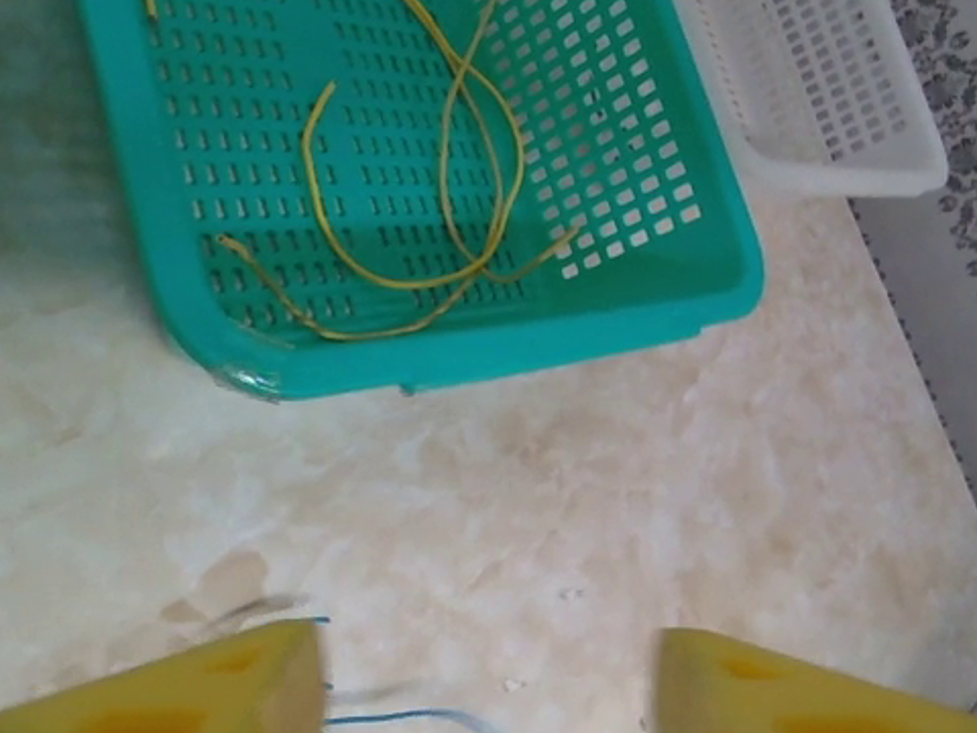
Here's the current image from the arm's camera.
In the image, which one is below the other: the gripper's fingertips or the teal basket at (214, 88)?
The gripper's fingertips.
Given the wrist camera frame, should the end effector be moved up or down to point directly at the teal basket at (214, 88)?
Up.
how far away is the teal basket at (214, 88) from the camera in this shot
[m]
0.33m.
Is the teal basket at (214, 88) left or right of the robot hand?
Left.
